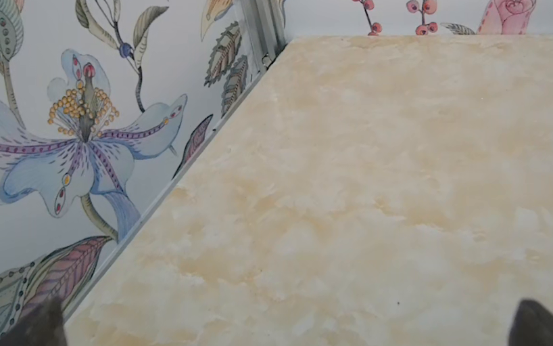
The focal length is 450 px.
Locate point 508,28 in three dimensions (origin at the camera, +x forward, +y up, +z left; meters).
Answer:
(0.455, 0.143, -0.246)

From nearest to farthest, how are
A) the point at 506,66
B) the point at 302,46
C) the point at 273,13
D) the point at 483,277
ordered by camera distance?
1. the point at 483,277
2. the point at 506,66
3. the point at 302,46
4. the point at 273,13

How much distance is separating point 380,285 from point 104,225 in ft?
0.806

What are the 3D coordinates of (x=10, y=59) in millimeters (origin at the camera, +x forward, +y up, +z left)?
(313, 76, 184)

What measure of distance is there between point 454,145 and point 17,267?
0.323 metres

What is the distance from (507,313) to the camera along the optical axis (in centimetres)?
24.0

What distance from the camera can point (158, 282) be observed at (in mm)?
311

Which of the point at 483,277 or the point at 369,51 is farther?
the point at 369,51

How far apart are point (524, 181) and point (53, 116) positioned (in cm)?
33.6

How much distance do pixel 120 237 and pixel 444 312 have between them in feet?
0.923

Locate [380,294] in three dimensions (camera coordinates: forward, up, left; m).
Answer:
(0.265, -0.058, -0.057)

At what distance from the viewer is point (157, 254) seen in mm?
329

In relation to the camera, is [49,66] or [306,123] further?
[306,123]

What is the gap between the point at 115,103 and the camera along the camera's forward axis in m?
0.394

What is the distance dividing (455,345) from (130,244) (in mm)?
220

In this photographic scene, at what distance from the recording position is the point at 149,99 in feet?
1.403

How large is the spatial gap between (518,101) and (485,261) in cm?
15.2

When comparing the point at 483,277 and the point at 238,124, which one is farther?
the point at 238,124

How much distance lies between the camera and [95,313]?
0.305 meters

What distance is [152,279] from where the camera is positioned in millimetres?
314

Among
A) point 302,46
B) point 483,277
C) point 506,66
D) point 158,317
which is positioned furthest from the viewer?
point 302,46

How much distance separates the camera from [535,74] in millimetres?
375

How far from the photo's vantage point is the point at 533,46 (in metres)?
0.404
